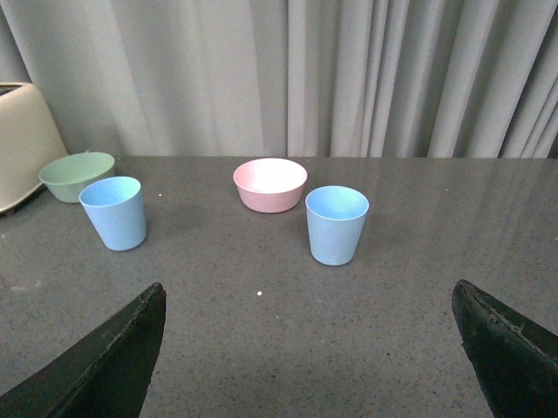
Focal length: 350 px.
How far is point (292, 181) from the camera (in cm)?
60.2
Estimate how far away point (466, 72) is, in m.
0.622
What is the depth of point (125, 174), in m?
0.668
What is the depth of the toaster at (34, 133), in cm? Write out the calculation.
Actual size ≈ 19.4 cm
Edge pixels: (34, 85), (34, 192)
Apparent size = 192 - 85 = 107 px
Depth = focal length × actual size / apparent size = 350 × 19.4 / 107 = 63.5 cm
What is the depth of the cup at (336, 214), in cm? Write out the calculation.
Actual size ≈ 10.3 cm
Edge pixels: (336, 185), (336, 265)
Apparent size = 265 - 185 = 80 px
Depth = focal length × actual size / apparent size = 350 × 10.3 / 80 = 45.1 cm
